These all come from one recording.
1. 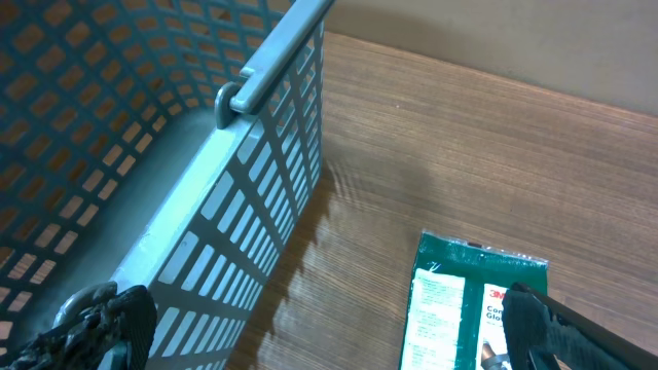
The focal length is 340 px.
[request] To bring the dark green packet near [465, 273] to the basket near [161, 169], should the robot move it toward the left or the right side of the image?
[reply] left
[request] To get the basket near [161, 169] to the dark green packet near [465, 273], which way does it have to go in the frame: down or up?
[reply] down
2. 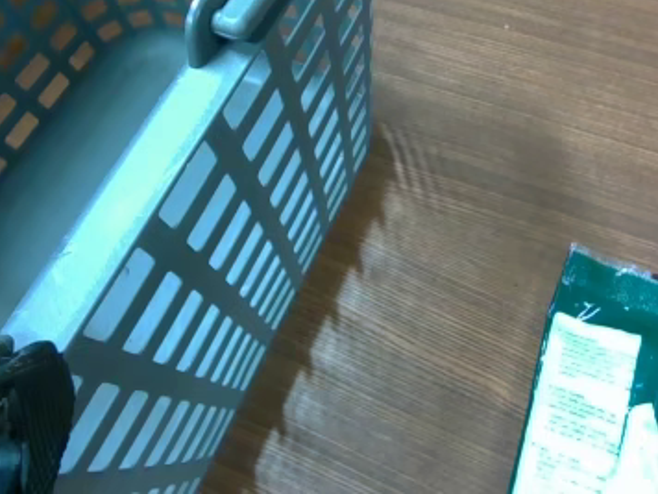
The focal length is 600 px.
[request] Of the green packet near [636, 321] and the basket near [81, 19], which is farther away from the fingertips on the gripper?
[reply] the basket
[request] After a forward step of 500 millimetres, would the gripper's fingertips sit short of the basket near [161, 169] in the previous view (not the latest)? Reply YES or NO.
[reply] NO
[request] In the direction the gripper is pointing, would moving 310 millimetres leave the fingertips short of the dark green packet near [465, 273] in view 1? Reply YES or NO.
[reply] NO
